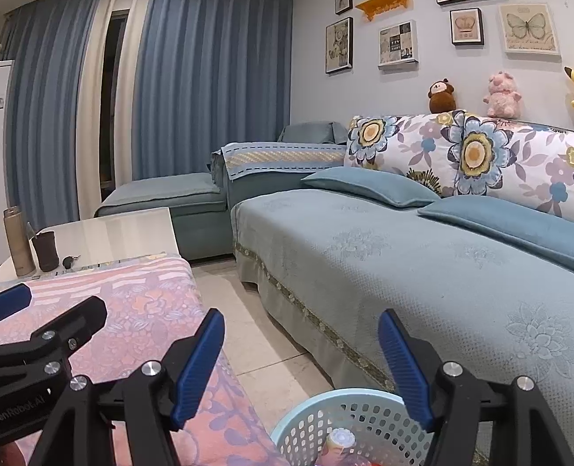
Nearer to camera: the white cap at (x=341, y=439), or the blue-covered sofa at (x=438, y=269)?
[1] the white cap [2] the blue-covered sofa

1

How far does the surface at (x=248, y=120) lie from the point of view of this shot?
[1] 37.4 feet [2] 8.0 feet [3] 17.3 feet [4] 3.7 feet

2

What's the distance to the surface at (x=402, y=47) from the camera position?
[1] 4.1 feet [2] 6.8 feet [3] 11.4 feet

1

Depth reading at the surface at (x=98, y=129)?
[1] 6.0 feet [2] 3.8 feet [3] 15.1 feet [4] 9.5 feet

1

